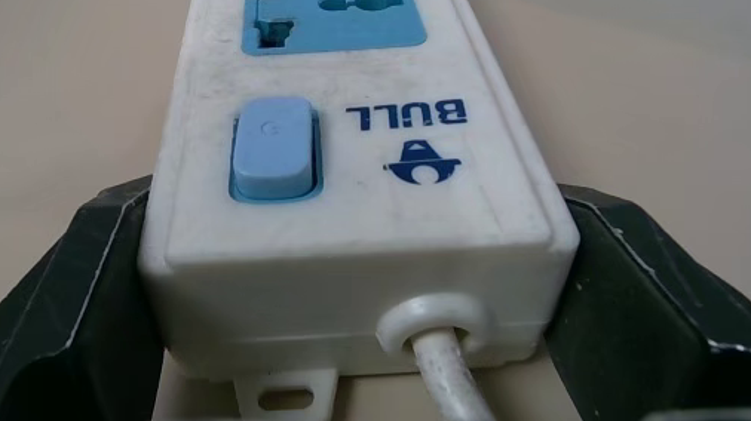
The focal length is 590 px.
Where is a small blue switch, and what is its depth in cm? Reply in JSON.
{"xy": [272, 153], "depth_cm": 7.9}
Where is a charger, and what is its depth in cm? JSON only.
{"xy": [358, 215], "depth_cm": 7.6}
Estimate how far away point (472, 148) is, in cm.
8.3
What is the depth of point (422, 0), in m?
0.113
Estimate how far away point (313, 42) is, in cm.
10.5
